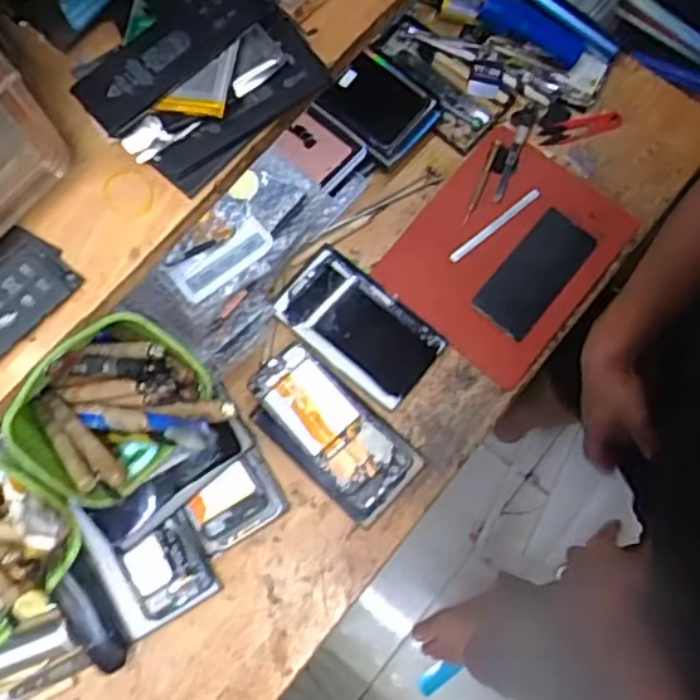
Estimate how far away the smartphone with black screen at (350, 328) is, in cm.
78.4
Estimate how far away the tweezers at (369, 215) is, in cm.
82.6
